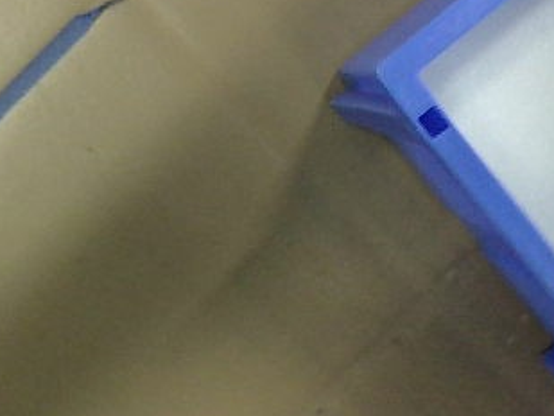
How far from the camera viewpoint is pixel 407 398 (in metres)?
0.485

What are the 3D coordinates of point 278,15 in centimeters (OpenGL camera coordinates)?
(0.1, 10.1, -43.6)

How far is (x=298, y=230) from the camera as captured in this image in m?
0.458

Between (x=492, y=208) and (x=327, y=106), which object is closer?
(x=492, y=208)

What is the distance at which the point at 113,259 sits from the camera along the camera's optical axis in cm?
44.6

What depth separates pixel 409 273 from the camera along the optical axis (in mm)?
472

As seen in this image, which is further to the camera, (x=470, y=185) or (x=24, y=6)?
(x=24, y=6)

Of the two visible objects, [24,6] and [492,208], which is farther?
[24,6]

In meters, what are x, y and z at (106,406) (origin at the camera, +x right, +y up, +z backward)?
(-0.095, -0.112, -0.459)

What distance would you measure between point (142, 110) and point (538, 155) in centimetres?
20.9

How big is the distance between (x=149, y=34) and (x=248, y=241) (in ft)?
0.403

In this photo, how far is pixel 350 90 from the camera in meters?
0.441

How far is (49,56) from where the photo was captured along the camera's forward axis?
0.422 metres

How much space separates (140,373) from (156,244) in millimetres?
74

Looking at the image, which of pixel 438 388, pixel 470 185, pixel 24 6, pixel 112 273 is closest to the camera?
pixel 470 185

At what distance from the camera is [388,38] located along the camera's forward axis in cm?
43.4

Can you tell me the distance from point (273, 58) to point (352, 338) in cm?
16.2

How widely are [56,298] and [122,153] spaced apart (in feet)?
0.289

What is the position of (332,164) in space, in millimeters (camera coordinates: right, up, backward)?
(30, 24, -455)

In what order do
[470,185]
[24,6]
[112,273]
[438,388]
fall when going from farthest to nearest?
1. [438,388]
2. [112,273]
3. [24,6]
4. [470,185]

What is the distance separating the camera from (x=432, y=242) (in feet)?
1.544

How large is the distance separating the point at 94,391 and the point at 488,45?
0.280m

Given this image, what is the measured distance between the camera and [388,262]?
0.469 meters
